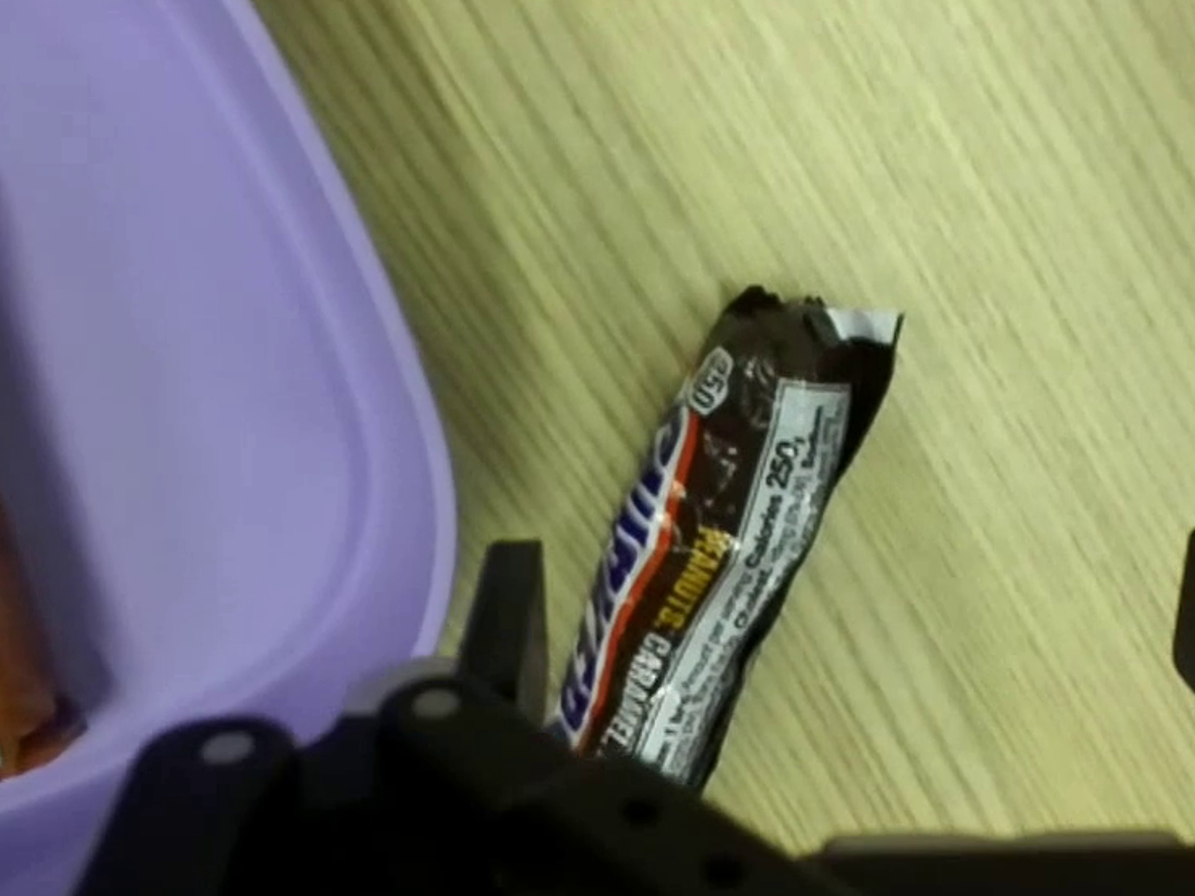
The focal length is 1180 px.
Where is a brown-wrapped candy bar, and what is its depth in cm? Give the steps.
Location: (720, 542)
Edges: (634, 485), (804, 564)
Span in the image = √((804 − 634)² + (564 − 485)²) = 187 px
Real span ≈ 3.2 cm
Distance = focal length × real span ÷ span in the image = 1180 × 3.2 ÷ 187 = 20.2 cm
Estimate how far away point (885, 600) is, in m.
0.228
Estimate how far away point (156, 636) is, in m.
0.212
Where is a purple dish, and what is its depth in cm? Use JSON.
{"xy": [178, 397], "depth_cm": 20.4}
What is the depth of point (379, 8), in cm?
19.5
